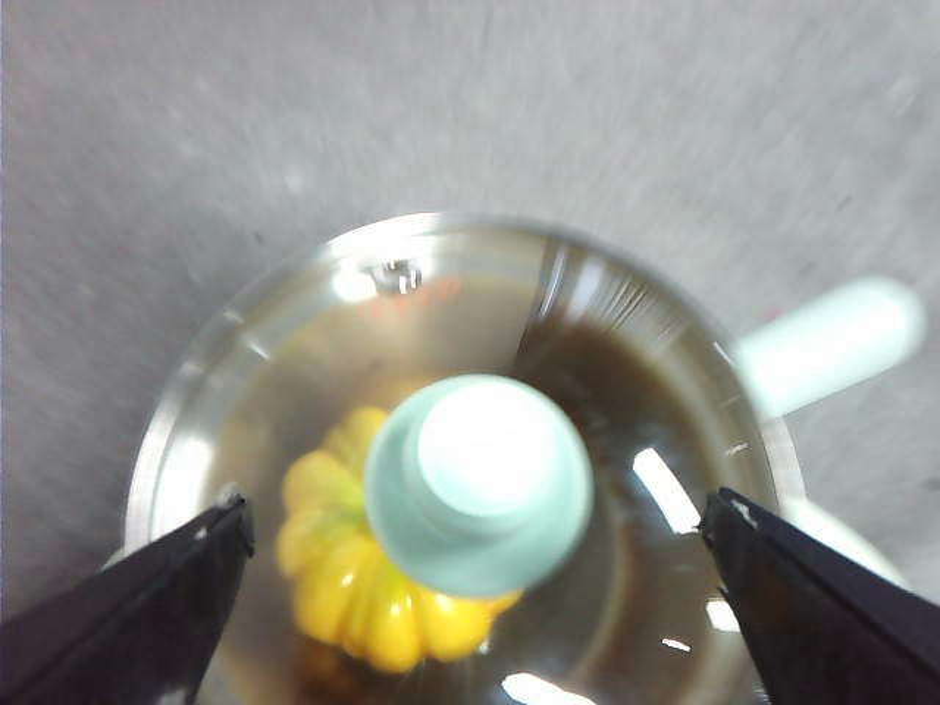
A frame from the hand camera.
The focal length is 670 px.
From where the fingers are now, what move reaches the pumpkin? Give all three directions. Answer in centimeters. Answer in a sentence.
In the tool frame, the pumpkin is offset from the fingertips by 3.9 centimeters left, 5.8 centimeters down and 4.9 centimeters forward.
i need the depth for the knob
Answer in centimeters. Answer in a sentence.
The range from the camera to the knob is 12.5 centimeters.
which direction should the robot hand go, and how much, to face the knob straight on
Answer in centimeters. Answer in a sentence.
In the wrist camera view, aligning the jaws with the knob takes a move of 0.2 centimeters left and 0.4 centimeters up.
